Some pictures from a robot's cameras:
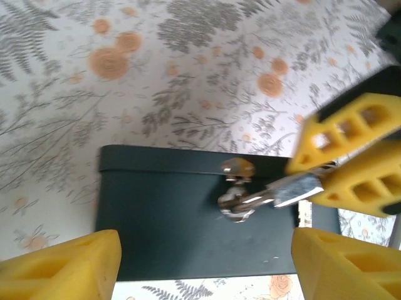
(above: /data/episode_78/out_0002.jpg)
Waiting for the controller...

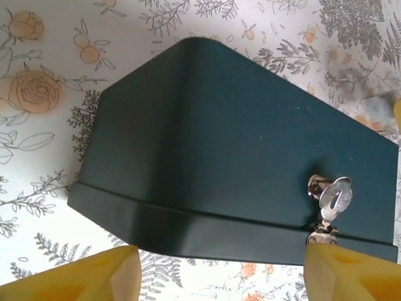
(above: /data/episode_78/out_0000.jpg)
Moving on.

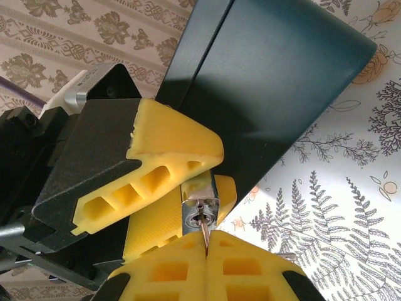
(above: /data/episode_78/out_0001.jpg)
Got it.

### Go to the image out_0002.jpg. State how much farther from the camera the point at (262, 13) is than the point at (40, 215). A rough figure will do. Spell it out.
one hundred sixty-two millimetres

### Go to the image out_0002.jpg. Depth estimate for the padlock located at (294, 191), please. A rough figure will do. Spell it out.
one hundred thirty millimetres

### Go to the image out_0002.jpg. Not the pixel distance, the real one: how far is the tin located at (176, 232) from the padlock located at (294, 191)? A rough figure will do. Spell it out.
sixty-nine millimetres

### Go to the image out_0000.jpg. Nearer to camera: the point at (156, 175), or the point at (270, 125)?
the point at (156, 175)

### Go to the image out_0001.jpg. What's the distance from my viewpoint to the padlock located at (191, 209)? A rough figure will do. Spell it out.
ninety-six millimetres

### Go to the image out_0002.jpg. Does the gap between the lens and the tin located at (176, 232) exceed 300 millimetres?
no

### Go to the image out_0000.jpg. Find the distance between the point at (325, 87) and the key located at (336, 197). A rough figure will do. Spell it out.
two hundred forty-eight millimetres

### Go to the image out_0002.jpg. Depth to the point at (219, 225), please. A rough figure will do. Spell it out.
one hundred forty-seven millimetres

